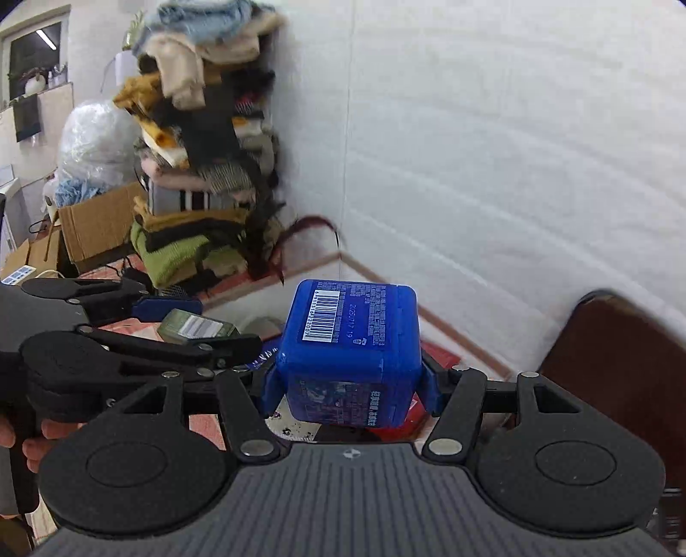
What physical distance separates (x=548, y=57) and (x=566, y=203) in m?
0.12

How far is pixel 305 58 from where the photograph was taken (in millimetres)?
386

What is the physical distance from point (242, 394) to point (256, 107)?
1.782 feet

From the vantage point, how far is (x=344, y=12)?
0.30m

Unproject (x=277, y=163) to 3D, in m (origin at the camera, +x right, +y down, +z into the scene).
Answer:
(-0.133, -0.204, 0.538)

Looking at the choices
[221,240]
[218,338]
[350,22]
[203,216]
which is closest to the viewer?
[218,338]

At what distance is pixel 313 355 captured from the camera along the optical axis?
0.350 ft

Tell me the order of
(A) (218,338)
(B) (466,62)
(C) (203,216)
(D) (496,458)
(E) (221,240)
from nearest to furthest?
(D) (496,458) < (A) (218,338) < (B) (466,62) < (E) (221,240) < (C) (203,216)

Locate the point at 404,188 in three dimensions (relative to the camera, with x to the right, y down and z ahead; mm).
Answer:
(60, -100, 349)

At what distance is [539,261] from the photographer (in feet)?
0.83

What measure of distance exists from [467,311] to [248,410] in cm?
31.0

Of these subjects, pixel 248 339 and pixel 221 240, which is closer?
pixel 248 339

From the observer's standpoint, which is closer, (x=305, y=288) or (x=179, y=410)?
(x=179, y=410)

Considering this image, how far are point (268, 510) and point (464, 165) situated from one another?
12.02 inches

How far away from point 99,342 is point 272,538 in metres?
0.14

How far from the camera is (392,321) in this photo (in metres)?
0.12

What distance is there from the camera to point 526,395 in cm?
7.3

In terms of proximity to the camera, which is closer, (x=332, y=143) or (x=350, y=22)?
(x=350, y=22)

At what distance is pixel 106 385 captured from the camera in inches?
3.52

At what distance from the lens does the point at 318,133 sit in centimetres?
42.9

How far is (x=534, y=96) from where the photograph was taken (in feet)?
0.66

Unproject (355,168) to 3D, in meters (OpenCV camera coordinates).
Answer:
(0.005, -0.141, 0.399)

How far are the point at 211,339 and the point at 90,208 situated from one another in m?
0.86
